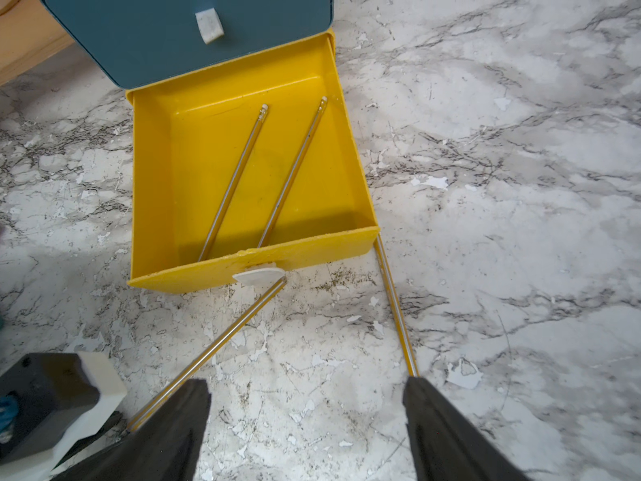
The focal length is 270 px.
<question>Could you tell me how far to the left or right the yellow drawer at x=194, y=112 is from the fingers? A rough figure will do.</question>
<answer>Left: 120 mm.</answer>
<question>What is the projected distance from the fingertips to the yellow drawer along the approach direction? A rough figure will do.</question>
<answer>275 mm.</answer>
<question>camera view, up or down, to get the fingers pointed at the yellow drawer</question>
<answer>Up.</answer>
